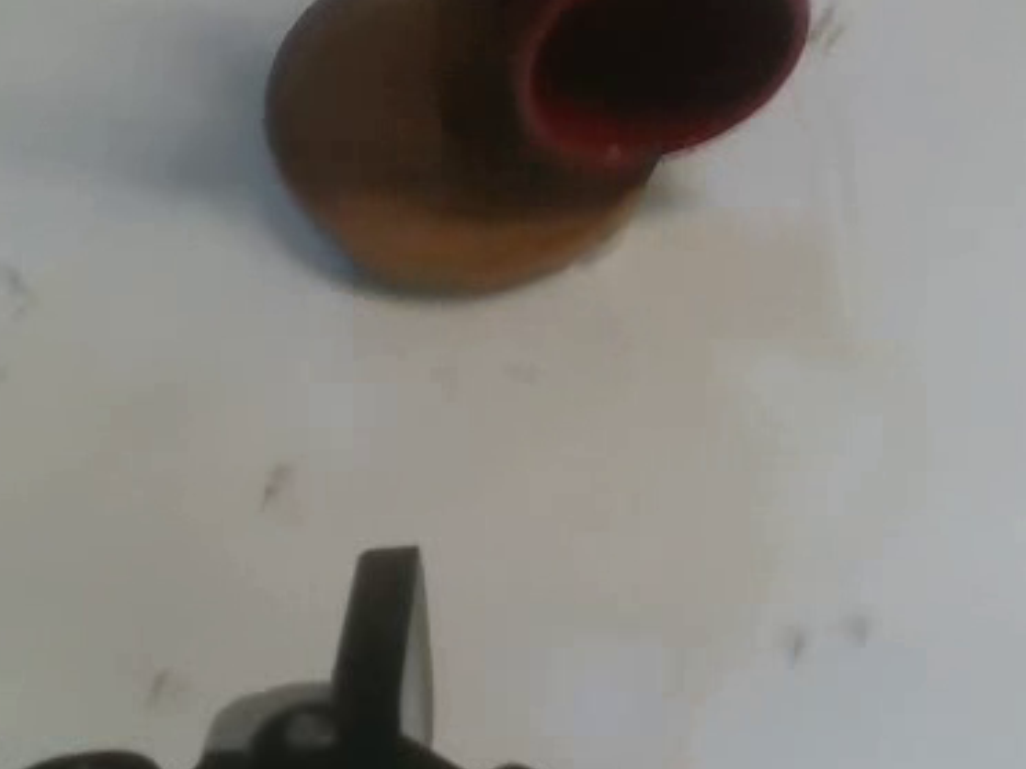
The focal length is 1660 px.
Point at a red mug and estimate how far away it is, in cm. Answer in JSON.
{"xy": [660, 20], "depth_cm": 58.5}
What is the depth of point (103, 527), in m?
0.55
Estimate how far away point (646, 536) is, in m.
0.55
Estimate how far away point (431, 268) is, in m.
0.59
